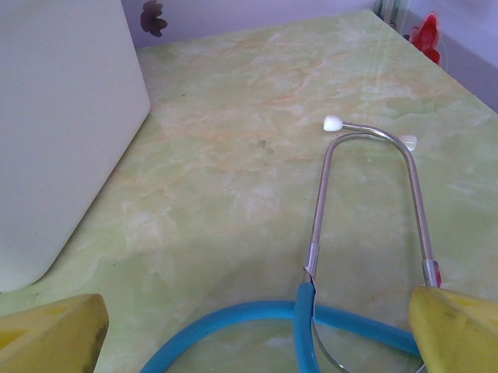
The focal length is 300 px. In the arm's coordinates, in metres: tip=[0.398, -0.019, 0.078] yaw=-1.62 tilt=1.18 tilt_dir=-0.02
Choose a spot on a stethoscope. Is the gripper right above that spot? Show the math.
Stethoscope: pixel (305, 318)
Spot straight below the gripper: (269, 359)
Gap right in the picture ≈ 0.018 m
Gap up in the picture ≈ 0.012 m
Picture right, in the arm's axes = (cos(yaw), sin(yaw)) = (cos(-1.62), sin(-1.62)) = (-0.049, -0.999)
Picture up, in the arm's axes = (-sin(yaw), cos(yaw)) = (0.999, -0.049)
Move = gap right · picture right + gap up · picture up = 0.018 · (-0.049, -0.999) + 0.012 · (0.999, -0.049) = (0.011, -0.019) m
Goal = tip + move = (0.398, -0.019) + (0.011, -0.019) = (0.409, -0.038) m
Length of the move = √(0.011² + (-0.019)²) = 0.022 m
Lined up (within 0.02 m)? 0.022 ≥ 0.02, so no
